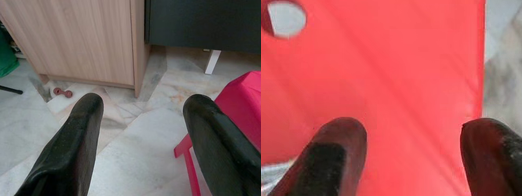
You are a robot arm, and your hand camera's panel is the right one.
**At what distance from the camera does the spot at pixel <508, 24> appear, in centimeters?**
The camera sees the spot at pixel <508, 24> at a depth of 77.9 centimeters.

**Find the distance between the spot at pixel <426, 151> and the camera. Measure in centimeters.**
The spot at pixel <426, 151> sits 16.4 centimeters from the camera.

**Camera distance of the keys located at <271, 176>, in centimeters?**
Measured from the camera, the keys located at <271, 176> is 13.7 centimeters away.

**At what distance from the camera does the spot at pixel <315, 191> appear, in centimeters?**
From the lens, the spot at pixel <315, 191> is about 5.9 centimeters away.

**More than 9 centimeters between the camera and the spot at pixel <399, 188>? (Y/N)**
Y

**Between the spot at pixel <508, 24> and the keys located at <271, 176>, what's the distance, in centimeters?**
The straight-line distance between the spot at pixel <508, 24> and the keys located at <271, 176> is 75.6 centimeters.

